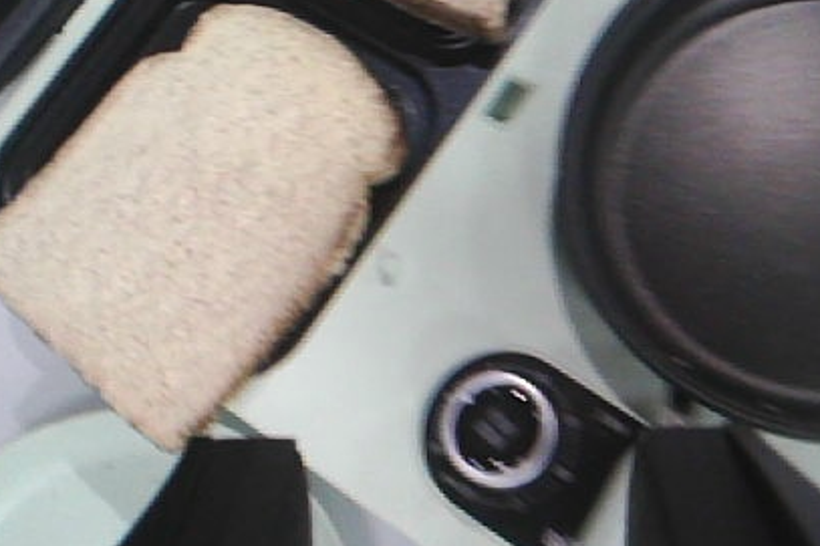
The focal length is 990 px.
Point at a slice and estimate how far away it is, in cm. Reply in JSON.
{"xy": [202, 206], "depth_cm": 32.3}
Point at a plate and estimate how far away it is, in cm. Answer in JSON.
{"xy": [27, 524], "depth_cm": 37.1}
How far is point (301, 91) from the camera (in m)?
0.327
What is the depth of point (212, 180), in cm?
32.5
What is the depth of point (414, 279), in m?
0.316
